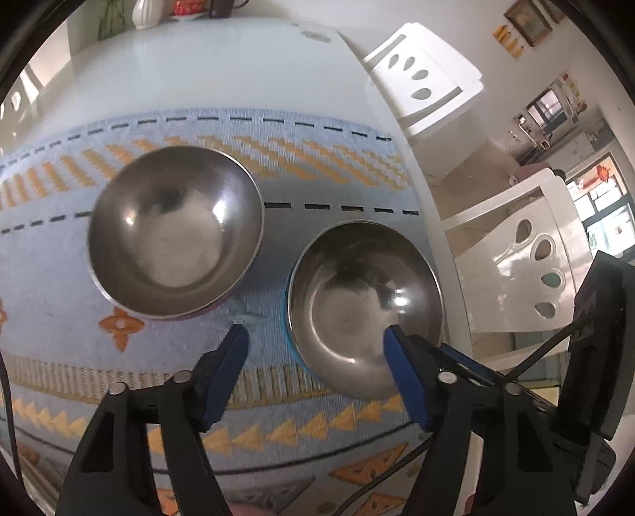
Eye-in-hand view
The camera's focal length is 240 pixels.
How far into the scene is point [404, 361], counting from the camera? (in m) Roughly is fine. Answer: 0.09m.
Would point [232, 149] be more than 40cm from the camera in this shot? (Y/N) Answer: N.
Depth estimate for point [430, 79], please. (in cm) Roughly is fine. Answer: 37cm.
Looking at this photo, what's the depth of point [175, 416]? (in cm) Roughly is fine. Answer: 5cm.
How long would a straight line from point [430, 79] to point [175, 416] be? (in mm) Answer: 625mm.
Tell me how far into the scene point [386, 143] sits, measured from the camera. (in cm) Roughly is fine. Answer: 31cm.
